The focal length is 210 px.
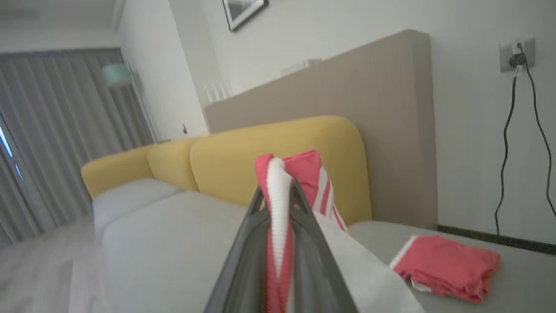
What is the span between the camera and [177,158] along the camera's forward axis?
5.301 feet

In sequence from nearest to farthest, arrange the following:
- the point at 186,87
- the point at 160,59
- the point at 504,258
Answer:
1. the point at 504,258
2. the point at 186,87
3. the point at 160,59

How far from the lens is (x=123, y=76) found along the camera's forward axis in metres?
2.48

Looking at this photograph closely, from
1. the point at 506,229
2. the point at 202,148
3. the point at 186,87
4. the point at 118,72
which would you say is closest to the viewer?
the point at 506,229

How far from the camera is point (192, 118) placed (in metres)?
1.94

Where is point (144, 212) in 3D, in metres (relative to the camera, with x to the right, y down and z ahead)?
(-0.751, 0.260, 1.177)

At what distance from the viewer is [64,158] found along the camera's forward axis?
8.273ft

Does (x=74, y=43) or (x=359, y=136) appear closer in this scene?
(x=359, y=136)

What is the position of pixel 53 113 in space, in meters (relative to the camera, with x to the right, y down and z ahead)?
(-2.729, -0.643, 2.441)

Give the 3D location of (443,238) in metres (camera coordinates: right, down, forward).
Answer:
(0.359, 0.158, 0.450)

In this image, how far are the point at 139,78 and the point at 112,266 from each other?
2.73 metres

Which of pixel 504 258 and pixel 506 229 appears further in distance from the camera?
pixel 506 229

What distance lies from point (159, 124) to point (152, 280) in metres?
2.58

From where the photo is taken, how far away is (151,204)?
1.30 meters

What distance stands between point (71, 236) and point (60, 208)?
0.80 metres

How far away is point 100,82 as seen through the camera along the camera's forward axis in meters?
2.76

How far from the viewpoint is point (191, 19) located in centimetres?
164.2

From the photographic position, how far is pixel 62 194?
2.51 m

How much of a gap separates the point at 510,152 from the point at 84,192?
3.89 m

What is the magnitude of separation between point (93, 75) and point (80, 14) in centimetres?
70.6

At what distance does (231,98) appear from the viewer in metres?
1.45

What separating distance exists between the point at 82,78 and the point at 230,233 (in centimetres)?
329.9

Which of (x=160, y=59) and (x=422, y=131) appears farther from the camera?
(x=160, y=59)
